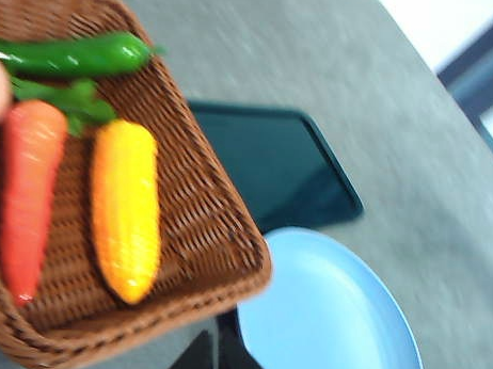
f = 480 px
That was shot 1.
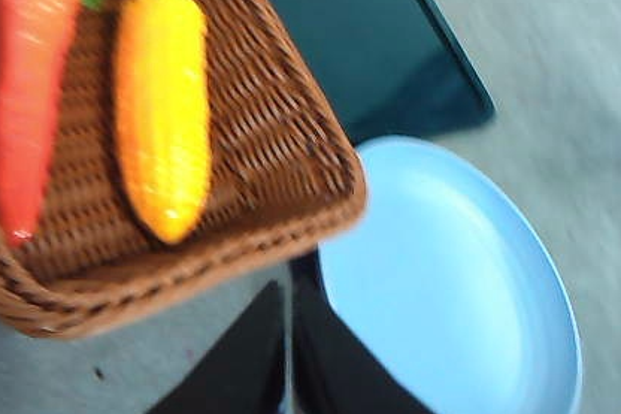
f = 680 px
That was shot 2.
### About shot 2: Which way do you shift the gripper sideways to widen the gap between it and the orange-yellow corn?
right

